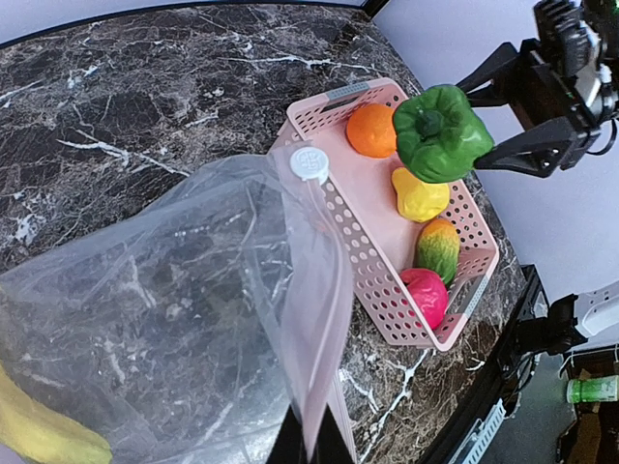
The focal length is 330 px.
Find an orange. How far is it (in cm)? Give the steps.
Pixel: (370, 132)
Edge pixels: (371, 103), (371, 157)
Size in the image = 157 - 103 = 54 px
True size ≈ 7.0 cm
Depth = focal length × true size / size in the image = 330 × 7.0 / 54 = 42.8 cm
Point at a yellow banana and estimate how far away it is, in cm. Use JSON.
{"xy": [44, 435], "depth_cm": 16.5}
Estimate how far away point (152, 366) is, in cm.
25.1
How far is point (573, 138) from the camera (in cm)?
17.3
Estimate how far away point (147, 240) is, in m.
0.282
